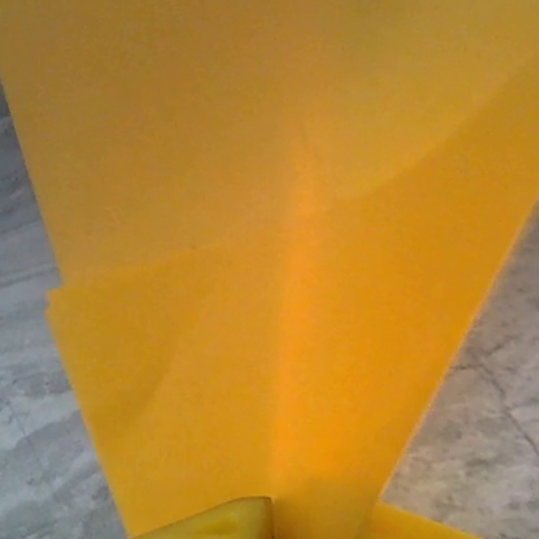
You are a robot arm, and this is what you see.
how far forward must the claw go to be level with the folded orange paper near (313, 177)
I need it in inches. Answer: ~0.9 in
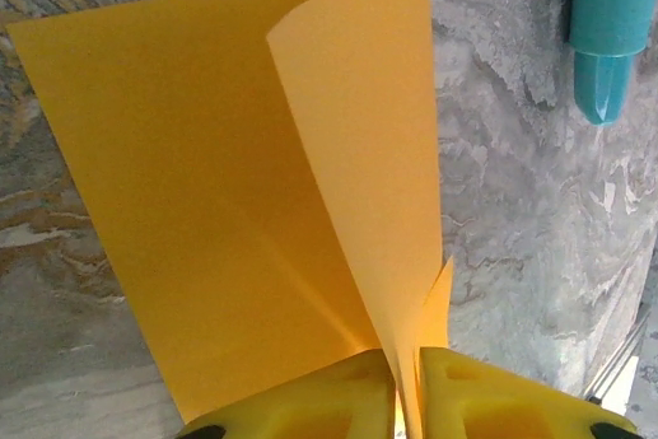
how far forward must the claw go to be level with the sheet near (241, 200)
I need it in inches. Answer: ~0.9 in
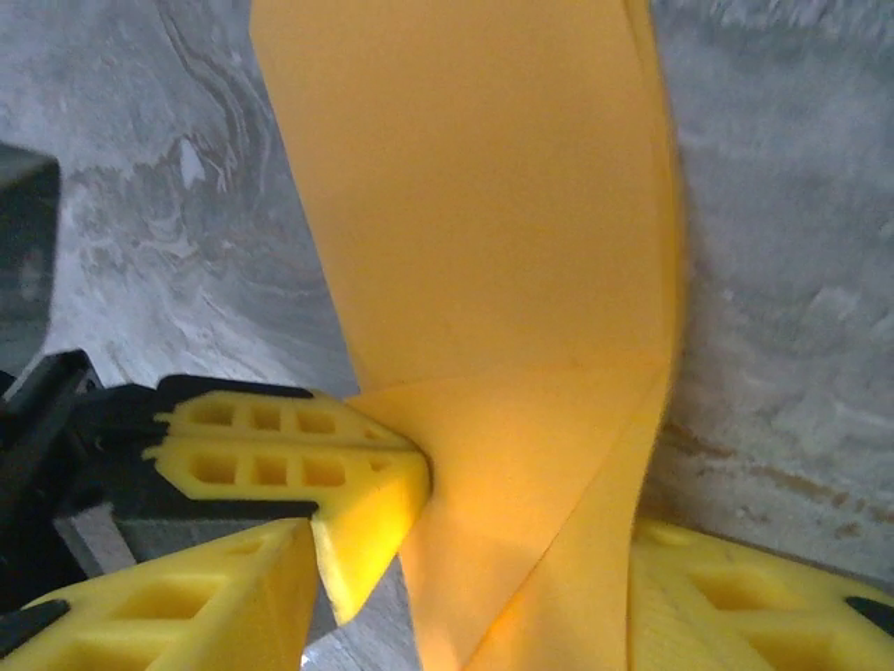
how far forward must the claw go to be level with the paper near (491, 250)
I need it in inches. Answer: ~1.6 in
